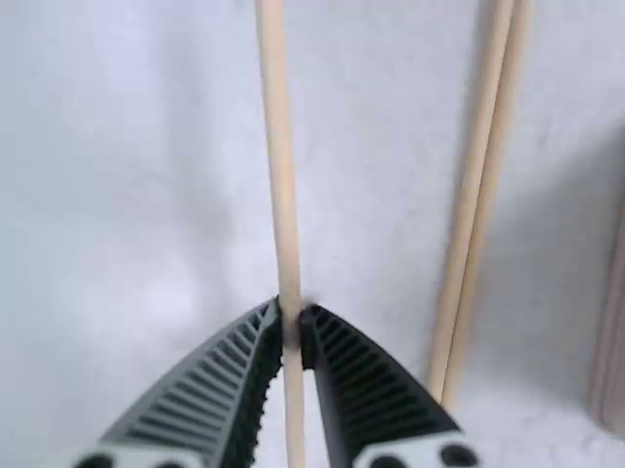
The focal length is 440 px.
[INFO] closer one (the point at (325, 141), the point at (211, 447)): the point at (211, 447)
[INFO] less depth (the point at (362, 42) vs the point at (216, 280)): the point at (362, 42)
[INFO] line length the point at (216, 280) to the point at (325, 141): 2.7 inches
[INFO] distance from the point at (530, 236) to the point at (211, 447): 5.3 inches
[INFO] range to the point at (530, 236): 6.5 inches
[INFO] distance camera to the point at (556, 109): 6.0 inches
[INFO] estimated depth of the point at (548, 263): 6.6 inches
